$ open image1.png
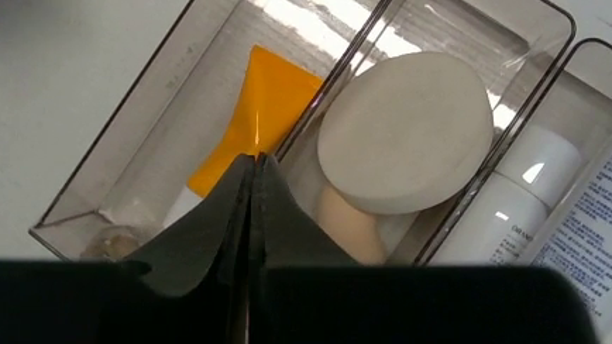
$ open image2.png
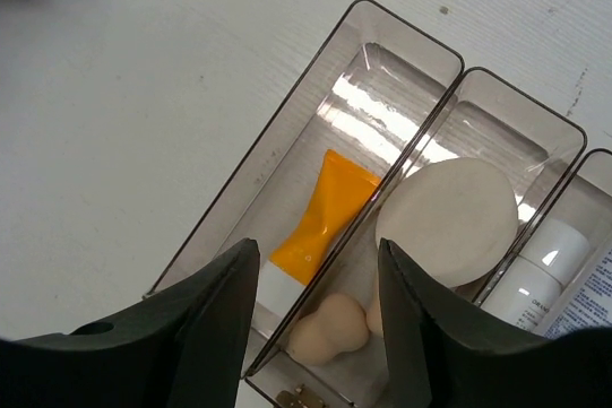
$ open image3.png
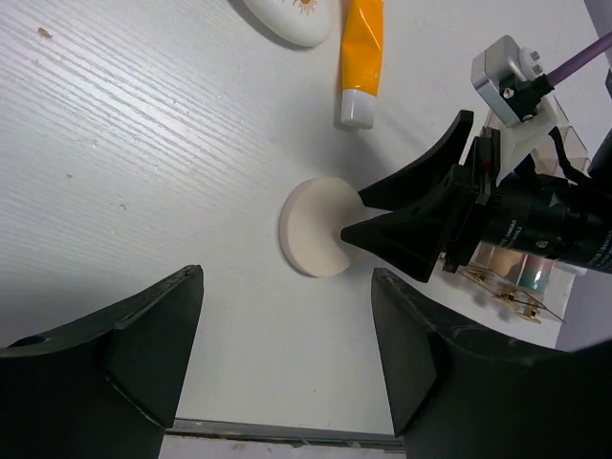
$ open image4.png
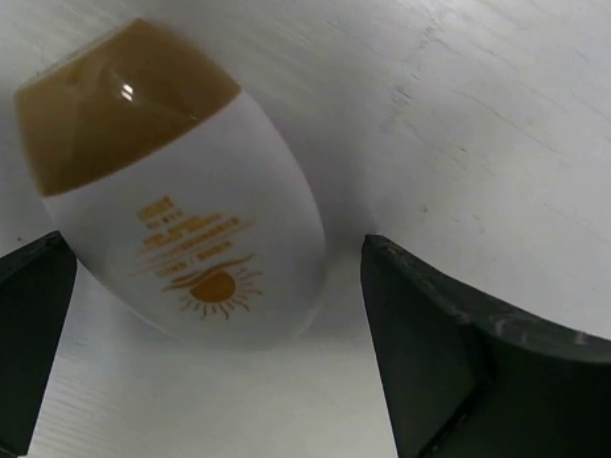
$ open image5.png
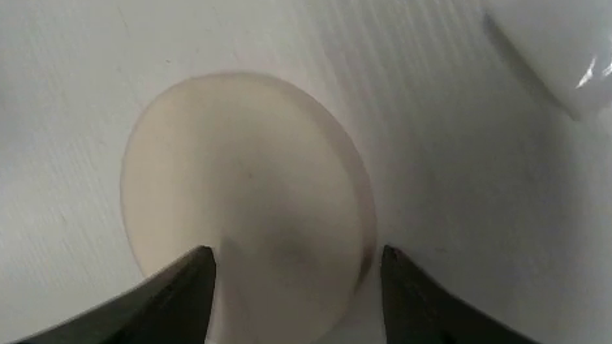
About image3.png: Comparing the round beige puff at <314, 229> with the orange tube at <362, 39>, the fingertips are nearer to the round beige puff.
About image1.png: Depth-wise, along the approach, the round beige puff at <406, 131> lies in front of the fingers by 8 centimeters.
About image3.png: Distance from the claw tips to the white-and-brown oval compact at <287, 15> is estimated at 21 centimeters.
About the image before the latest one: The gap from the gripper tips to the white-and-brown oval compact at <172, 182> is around 3 centimeters.
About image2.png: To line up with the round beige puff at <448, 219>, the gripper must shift right.
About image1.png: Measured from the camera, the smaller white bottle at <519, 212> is 26 centimeters away.
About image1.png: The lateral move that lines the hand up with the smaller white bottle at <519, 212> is 12 centimeters to the right.
